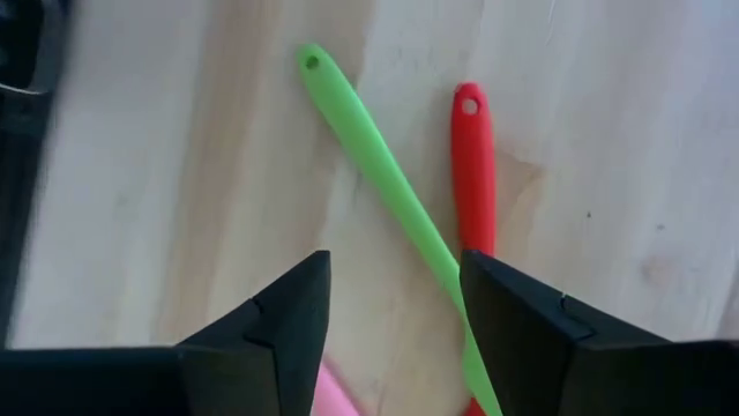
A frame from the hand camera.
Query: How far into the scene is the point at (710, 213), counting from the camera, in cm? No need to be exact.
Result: 16 cm
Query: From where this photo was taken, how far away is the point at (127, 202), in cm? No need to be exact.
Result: 18 cm
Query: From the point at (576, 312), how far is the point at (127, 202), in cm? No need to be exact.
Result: 19 cm
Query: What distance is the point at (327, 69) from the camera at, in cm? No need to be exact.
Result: 16 cm
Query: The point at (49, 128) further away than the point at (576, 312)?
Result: Yes
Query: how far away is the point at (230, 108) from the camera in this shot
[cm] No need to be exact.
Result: 17 cm
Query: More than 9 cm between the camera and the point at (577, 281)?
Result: Yes
